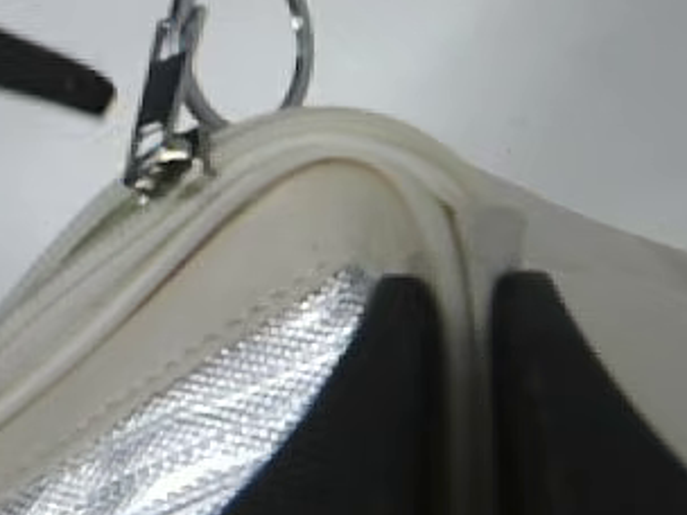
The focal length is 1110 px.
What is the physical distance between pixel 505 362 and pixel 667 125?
0.555 ft

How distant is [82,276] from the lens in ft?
0.451

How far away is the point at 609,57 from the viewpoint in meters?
0.265

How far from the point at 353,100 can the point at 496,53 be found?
0.046m

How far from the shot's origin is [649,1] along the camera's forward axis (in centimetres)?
26.0

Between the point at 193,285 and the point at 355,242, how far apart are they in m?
0.021

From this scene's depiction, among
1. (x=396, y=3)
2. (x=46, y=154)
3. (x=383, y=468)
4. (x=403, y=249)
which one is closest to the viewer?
(x=383, y=468)

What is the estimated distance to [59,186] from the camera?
37.8cm

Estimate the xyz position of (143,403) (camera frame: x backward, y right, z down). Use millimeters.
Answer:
(-128, -21, 16)

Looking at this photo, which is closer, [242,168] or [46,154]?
[242,168]

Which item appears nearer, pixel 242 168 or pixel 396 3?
pixel 242 168

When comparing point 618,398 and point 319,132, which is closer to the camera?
point 618,398

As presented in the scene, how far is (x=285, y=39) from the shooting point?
33.1 cm

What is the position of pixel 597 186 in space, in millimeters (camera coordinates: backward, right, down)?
(-260, 61, -17)

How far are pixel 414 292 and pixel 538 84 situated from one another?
0.569 feet

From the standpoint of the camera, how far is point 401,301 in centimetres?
10.9

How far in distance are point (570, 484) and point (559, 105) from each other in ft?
0.662

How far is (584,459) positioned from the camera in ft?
0.271

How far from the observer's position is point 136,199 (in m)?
0.138

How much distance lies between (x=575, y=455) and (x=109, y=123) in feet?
1.007

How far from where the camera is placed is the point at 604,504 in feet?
0.253

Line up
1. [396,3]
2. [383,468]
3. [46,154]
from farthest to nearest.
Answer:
[46,154]
[396,3]
[383,468]

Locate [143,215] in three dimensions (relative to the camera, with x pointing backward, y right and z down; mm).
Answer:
(-135, -23, -5)
